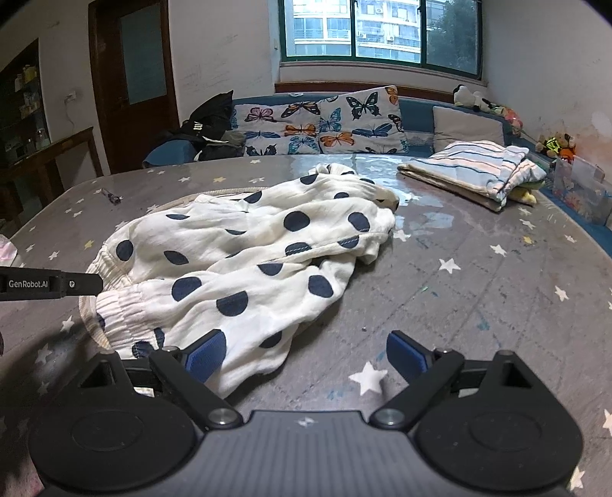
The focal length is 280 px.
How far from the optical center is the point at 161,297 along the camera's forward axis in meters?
0.16

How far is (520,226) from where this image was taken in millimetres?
327

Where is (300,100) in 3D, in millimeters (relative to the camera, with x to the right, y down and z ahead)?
(-37, -1112, 1714)

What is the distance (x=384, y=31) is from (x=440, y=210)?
9.194ft

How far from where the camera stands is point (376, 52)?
2148mm

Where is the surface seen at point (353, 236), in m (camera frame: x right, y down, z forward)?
(0.040, -0.022, 0.235)

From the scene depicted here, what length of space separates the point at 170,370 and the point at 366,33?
3.06m

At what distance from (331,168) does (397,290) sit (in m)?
0.20

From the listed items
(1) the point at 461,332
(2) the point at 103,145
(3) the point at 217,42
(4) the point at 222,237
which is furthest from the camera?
(2) the point at 103,145

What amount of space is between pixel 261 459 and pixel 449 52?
3.30 meters

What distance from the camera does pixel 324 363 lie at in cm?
18.3

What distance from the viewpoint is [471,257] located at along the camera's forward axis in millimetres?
270

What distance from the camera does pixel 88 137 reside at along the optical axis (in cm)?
186.9

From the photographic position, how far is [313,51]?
7.159 ft

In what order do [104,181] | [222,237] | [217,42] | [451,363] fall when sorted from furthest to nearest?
[217,42] > [104,181] > [222,237] > [451,363]

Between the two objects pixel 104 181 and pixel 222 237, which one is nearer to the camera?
pixel 222 237

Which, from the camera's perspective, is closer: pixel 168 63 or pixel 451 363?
pixel 451 363

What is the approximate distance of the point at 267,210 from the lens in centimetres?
27.8

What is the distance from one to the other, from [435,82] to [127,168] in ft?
10.07

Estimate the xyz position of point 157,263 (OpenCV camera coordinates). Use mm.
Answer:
(-125, 0, 216)

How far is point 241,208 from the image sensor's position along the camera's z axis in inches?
10.98

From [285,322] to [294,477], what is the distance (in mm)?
136
